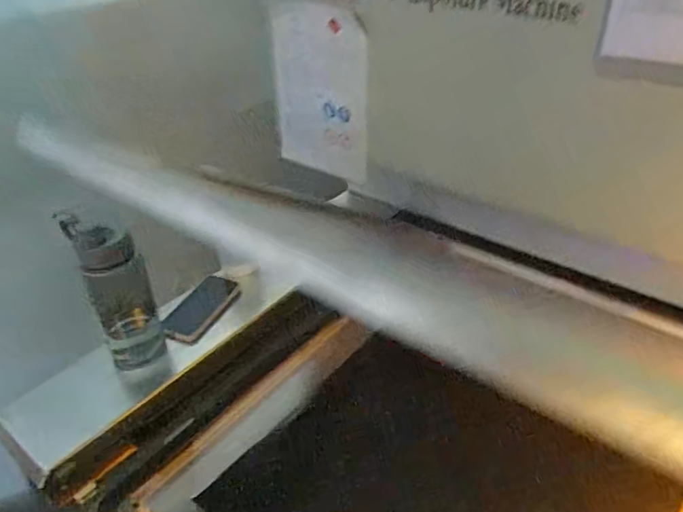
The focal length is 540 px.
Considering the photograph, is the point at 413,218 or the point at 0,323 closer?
the point at 0,323

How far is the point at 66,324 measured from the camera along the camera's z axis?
0.88 meters

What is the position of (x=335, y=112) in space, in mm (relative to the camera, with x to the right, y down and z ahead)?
(-10, -255, 960)

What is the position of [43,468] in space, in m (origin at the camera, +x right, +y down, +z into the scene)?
(-0.427, 0.305, 0.777)

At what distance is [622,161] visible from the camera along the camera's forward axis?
0.77 meters

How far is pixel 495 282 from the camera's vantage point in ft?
3.39

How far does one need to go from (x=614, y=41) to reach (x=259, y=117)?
0.65 meters

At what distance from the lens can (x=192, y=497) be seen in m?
0.74

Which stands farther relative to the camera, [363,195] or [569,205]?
[363,195]

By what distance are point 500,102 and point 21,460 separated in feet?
2.86

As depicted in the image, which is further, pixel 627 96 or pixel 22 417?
pixel 22 417

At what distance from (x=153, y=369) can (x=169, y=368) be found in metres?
0.03

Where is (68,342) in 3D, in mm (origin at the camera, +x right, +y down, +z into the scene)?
(-444, 141, 879)

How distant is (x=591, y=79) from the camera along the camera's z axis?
2.254 feet

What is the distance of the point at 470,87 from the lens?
2.655ft

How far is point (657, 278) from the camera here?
853 mm

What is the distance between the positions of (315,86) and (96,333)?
556mm

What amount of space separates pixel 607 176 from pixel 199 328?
0.71 m

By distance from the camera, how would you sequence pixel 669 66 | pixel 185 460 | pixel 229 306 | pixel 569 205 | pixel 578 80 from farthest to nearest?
pixel 229 306 → pixel 569 205 → pixel 185 460 → pixel 578 80 → pixel 669 66

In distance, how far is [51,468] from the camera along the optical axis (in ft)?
2.56

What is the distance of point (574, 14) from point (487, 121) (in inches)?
8.89

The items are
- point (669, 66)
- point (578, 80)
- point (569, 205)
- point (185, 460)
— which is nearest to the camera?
point (669, 66)

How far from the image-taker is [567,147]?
2.647ft
